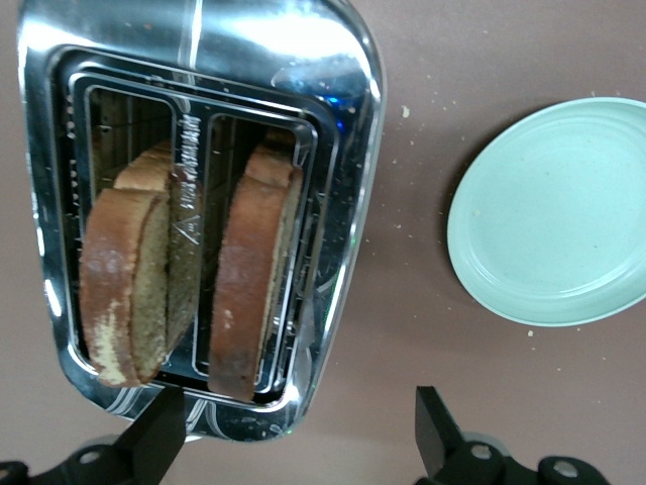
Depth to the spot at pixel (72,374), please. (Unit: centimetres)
Roughly 22.3cm from the viewpoint.
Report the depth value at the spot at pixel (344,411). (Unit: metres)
0.461m, roughly.
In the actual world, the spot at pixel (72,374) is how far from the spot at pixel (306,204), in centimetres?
Straight line: 17.4cm.
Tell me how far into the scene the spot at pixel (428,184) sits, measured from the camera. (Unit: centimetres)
34.2cm from the camera.
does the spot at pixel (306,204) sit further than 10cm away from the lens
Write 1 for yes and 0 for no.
1
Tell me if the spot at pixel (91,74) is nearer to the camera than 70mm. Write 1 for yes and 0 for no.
0
